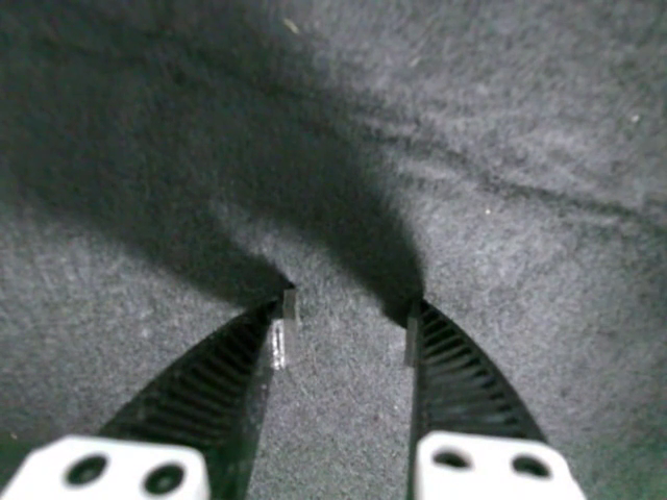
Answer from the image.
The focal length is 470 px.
How much farther than point <464, 474> is point <482, 155> from the camera?
(A) 2.0 centimeters (B) 3.5 centimeters (C) 6.1 centimeters (D) 10.7 centimeters
B
Which one is more in the foreground, point <452, 406> or point <68, 241>?
(A) point <452, 406> (B) point <68, 241>
A
How far is point <452, 406> away from point <90, 315>?
(A) 21.7 centimeters (B) 4.5 centimeters (C) 9.9 centimeters (D) 47.7 centimeters
C
